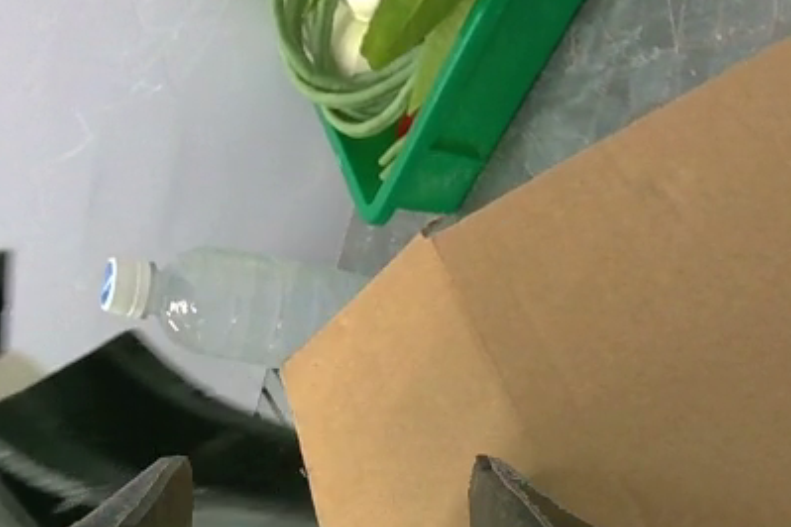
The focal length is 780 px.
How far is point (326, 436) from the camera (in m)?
0.194
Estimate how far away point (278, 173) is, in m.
0.670
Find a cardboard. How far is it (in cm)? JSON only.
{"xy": [706, 329], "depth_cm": 15.0}
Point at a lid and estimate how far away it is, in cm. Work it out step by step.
Position in the image: (125, 288)
Opposite edges: (122, 314), (130, 261)
Apparent size = sqrt((130 - 122)^2 + (314 - 261)^2) = 54 px
Real size: about 2.9 cm
Distance from the camera = focal length * real size / apparent size = 780 * 2.9 / 54 = 41.9 cm
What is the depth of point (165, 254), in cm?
66.8
